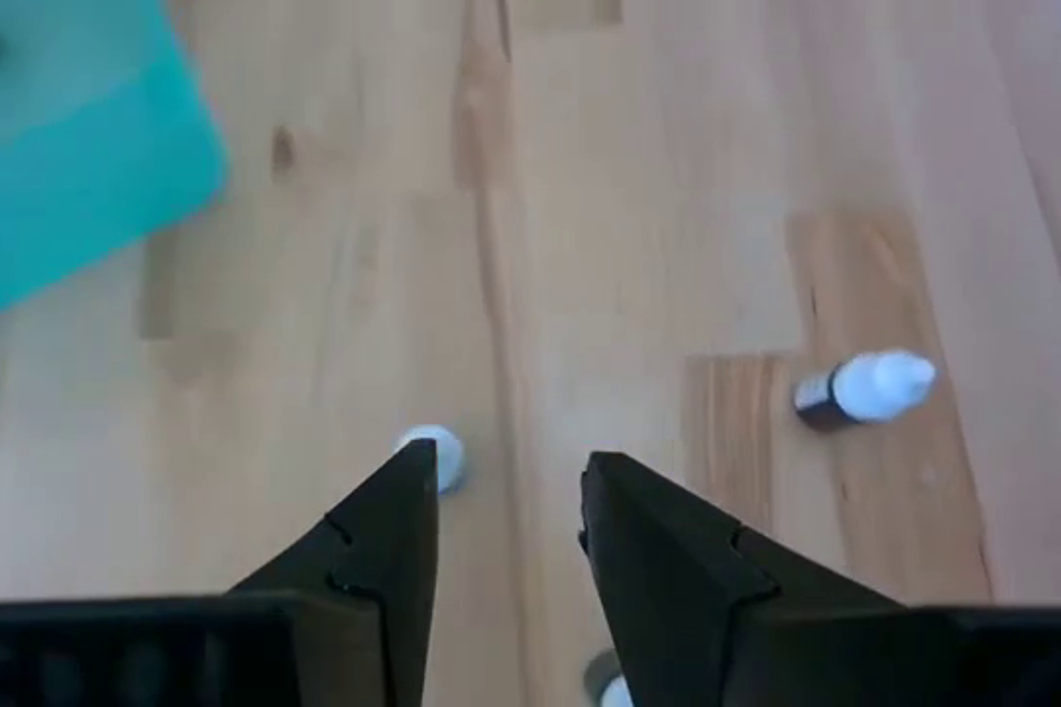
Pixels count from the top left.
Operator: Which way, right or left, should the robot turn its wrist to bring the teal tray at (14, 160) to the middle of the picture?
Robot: Left
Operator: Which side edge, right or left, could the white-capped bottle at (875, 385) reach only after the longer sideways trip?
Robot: Left
